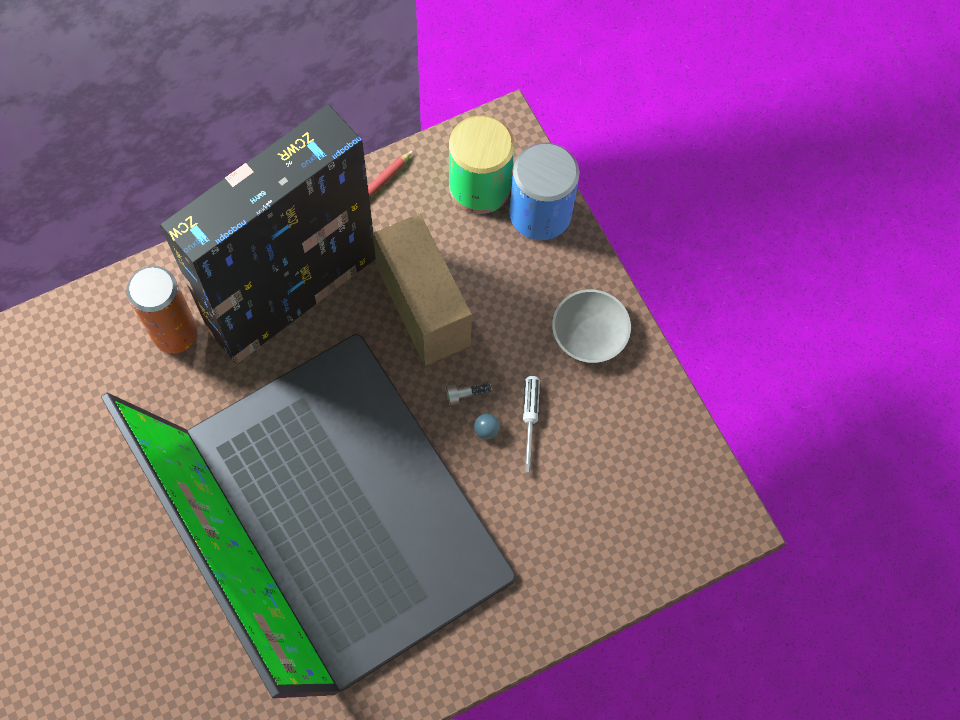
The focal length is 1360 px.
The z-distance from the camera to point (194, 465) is 4.7 ft.
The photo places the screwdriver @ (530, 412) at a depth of 5.0 ft.
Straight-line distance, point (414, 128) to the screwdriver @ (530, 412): 3.2 ft.
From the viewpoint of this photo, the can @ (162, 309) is 4.7 ft away.
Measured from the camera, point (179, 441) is 4.7 ft away.
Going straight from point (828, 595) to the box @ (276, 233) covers 4.5 ft.
